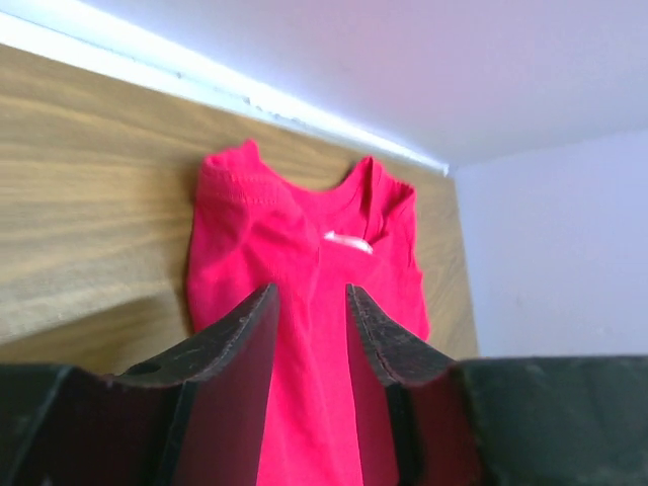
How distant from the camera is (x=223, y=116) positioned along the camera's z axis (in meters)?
0.183

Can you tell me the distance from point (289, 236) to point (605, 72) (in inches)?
12.11

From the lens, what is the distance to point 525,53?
9.80 inches

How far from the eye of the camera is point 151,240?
140mm

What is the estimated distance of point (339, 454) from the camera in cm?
22.3

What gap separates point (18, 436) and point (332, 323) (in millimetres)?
207

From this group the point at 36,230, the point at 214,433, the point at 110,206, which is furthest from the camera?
the point at 110,206

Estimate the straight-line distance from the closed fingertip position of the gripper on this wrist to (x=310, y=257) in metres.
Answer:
0.046

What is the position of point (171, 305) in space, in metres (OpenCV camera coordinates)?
(-0.057, 0.021, 0.145)

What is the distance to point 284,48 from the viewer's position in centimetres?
18.4

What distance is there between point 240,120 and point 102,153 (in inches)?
3.13

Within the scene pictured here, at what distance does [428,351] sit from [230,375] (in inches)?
1.60

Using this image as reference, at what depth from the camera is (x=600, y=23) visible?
8.95 inches

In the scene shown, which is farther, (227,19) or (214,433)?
(227,19)

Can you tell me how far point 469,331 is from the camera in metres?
0.643

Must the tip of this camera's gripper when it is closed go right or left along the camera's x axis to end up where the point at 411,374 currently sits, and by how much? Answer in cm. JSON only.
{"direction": "right", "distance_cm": 2.0}

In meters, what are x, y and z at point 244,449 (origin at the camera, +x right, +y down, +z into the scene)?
(-0.018, 0.044, 0.087)

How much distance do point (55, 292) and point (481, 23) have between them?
221 millimetres

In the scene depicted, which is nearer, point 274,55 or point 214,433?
point 214,433

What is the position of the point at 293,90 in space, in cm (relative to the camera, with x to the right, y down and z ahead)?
(-2.0, -9.4, 23.5)

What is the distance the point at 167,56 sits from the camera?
159 millimetres

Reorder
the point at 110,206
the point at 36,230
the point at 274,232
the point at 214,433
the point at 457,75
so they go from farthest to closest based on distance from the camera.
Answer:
the point at 457,75, the point at 274,232, the point at 110,206, the point at 36,230, the point at 214,433

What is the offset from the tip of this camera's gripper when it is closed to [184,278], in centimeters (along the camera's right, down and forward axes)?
(-4.9, -0.5, 0.3)

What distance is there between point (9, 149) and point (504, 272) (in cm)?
72.0

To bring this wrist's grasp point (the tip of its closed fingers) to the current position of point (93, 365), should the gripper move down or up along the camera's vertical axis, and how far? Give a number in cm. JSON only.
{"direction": "down", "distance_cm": 1.9}

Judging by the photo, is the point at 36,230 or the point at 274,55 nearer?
the point at 36,230

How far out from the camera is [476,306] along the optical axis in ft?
2.375
